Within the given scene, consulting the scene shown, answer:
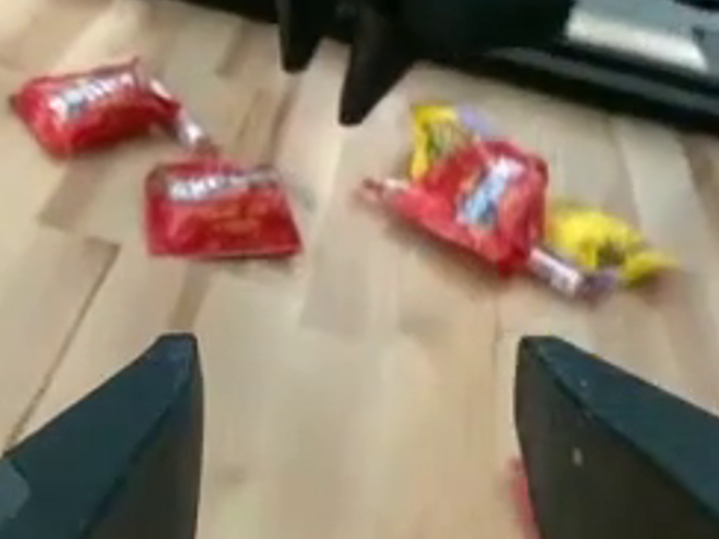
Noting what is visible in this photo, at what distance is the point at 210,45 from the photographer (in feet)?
2.00

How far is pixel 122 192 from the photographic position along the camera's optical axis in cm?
46.4

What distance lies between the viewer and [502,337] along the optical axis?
44.9cm

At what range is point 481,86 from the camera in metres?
0.66

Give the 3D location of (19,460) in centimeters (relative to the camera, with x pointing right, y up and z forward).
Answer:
(-2.7, -1.5, 7.4)

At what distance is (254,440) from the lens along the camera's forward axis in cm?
36.4

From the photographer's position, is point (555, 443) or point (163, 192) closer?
point (555, 443)

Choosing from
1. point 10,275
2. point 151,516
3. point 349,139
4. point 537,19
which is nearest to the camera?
point 151,516

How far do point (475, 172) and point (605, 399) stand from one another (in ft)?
1.42

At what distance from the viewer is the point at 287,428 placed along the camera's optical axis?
1.225ft

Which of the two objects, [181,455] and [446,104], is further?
[446,104]

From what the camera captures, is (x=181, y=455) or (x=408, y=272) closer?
(x=181, y=455)

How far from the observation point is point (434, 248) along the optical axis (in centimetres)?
49.2

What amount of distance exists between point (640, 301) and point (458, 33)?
22.2cm

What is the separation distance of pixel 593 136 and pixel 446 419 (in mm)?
307

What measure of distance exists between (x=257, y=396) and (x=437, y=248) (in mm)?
149

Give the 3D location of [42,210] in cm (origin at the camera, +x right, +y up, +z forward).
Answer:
(-14.9, 2.8, 43.8)

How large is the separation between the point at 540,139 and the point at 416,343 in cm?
23.8

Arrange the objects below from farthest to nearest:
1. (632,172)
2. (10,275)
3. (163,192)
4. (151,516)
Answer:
(632,172)
(163,192)
(10,275)
(151,516)

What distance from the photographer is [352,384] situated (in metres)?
0.40

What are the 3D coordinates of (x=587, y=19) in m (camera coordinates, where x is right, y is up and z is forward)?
(0.184, 0.204, 0.782)

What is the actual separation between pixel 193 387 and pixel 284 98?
19.74 inches

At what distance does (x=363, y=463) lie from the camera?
0.37 metres
